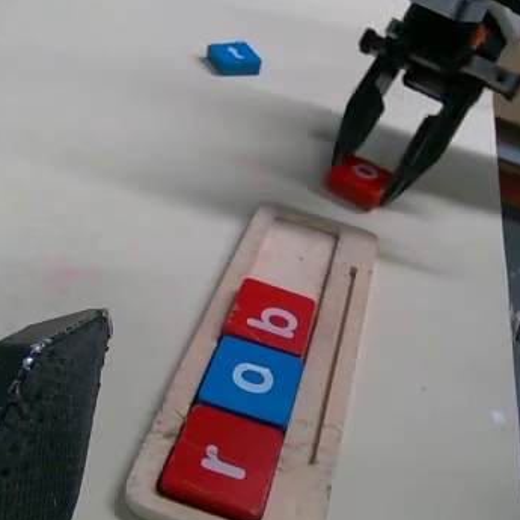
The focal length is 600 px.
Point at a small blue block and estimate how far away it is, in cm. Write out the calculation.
Pixel: (231, 59)
Edges: (207, 58), (260, 58)
Span in the image = 260 - 207 = 53 px
Actual span ≈ 3.8 cm
Distance from the camera = focal length · actual span / span in the image = 600 · 3.8 / 53 = 43.0 cm
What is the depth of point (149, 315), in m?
0.241
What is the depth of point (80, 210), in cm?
28.2
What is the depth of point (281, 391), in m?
0.211
